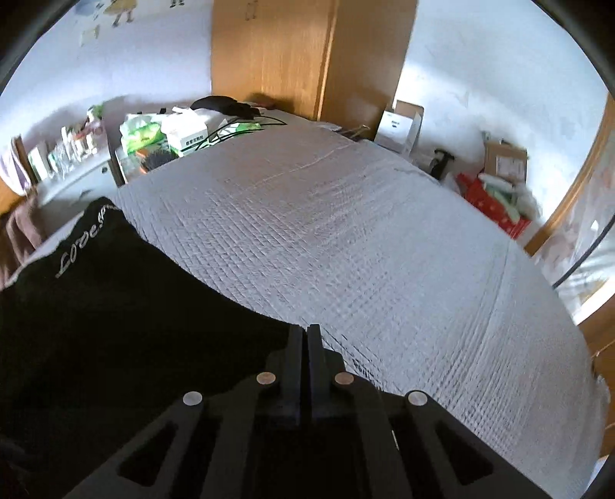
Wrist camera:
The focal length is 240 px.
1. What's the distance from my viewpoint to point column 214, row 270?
Somewhere near 15.0 centimetres.
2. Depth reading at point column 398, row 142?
About 90.9 centimetres.
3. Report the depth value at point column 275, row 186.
Roughly 21.2 centimetres from the viewpoint.
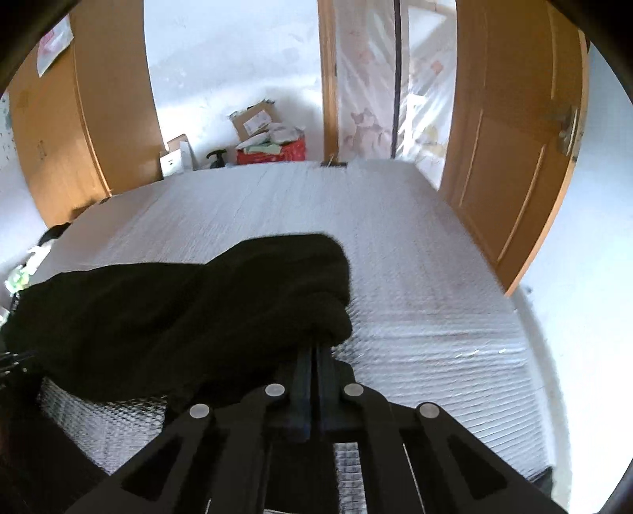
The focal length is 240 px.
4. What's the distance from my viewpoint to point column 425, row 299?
Somewhere near 19.1 centimetres.
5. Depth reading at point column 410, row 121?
About 123.6 centimetres.
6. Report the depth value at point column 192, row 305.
Roughly 18.5 centimetres from the viewpoint.
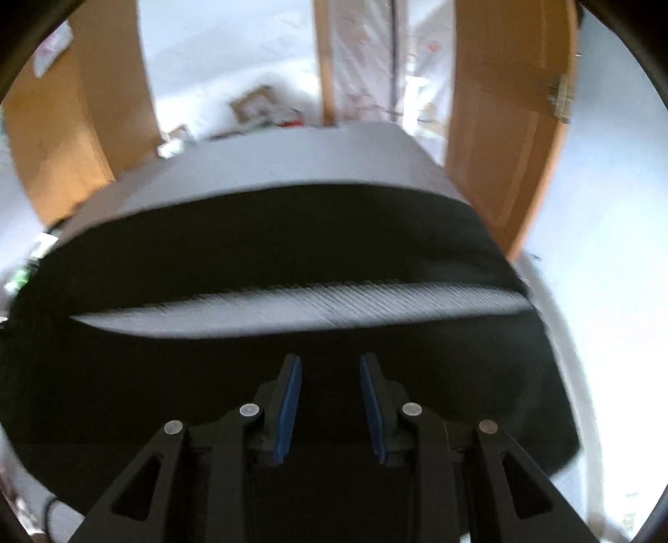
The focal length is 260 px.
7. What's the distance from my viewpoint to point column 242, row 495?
Somewhere near 4.3 centimetres.
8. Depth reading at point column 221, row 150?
About 47.7 centimetres.
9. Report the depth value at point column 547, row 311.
Roughly 85.7 centimetres from the viewpoint.
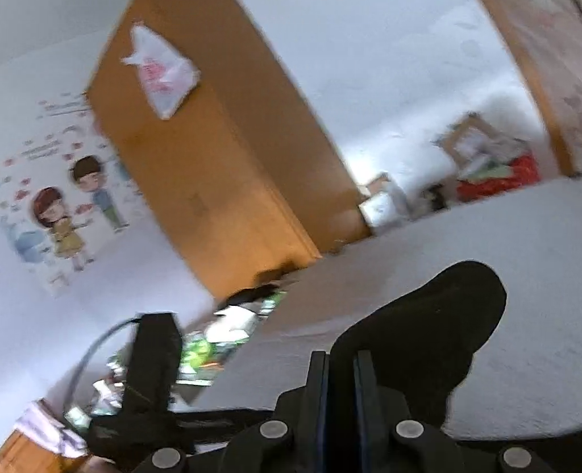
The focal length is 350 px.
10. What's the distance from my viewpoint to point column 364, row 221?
Somewhere near 167.2 centimetres.
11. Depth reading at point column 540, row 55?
About 114.8 centimetres.
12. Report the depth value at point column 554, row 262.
Roughly 33.6 centimetres from the viewpoint.
